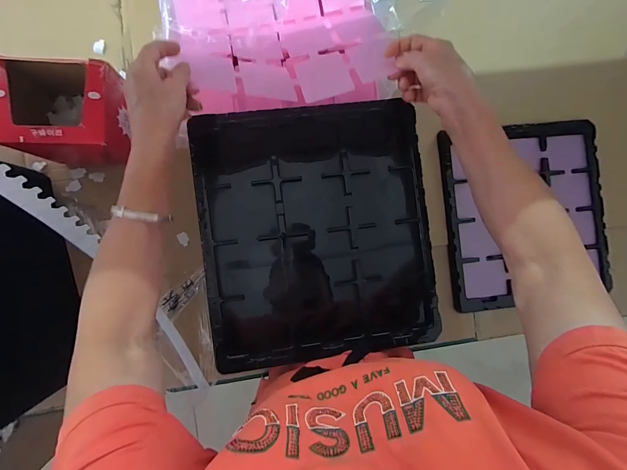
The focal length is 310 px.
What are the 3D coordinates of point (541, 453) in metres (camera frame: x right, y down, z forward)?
(0.148, 0.142, 0.203)

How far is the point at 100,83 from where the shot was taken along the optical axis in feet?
1.480

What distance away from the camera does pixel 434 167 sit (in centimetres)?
63.6

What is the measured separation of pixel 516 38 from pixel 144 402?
3.882 ft

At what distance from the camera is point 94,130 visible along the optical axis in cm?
45.0

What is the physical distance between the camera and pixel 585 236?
65.8 cm

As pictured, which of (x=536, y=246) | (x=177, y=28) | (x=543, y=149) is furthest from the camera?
(x=543, y=149)

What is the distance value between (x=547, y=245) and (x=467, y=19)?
3.259ft

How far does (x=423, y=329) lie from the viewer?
1.533ft

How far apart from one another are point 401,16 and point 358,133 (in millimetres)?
245

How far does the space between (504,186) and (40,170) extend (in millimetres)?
750

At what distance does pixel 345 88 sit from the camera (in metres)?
0.443

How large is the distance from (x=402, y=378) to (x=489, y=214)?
0.224 metres

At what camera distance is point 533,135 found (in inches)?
25.42

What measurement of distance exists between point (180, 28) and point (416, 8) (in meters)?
0.394

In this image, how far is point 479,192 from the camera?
15.09 inches

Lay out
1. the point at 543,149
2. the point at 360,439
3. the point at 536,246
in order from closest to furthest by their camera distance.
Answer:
the point at 360,439
the point at 536,246
the point at 543,149

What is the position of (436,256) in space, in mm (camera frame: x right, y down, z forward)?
(258, 45, 656)

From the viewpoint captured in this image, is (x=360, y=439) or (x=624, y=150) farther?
(x=624, y=150)

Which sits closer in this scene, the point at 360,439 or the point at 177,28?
the point at 360,439

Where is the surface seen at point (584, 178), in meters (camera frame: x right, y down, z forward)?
(0.567, -0.119, 0.654)

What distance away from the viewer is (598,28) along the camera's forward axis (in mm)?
721

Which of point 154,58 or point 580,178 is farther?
point 580,178
